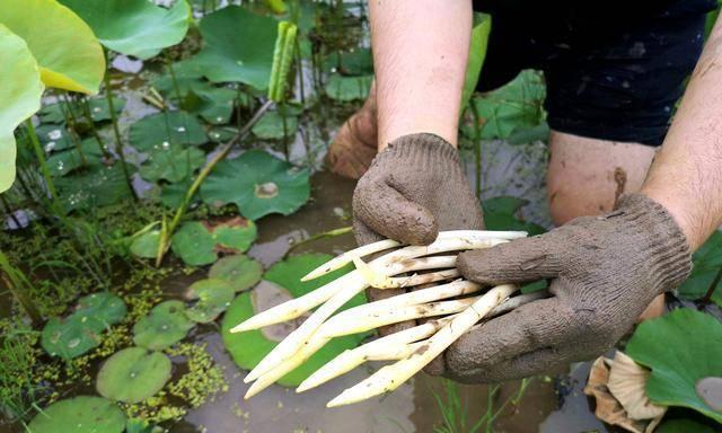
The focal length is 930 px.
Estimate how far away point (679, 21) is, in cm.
89.9
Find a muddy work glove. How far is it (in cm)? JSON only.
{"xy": [577, 286], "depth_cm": 68.0}
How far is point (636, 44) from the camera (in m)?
0.905
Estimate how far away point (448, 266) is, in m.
0.715
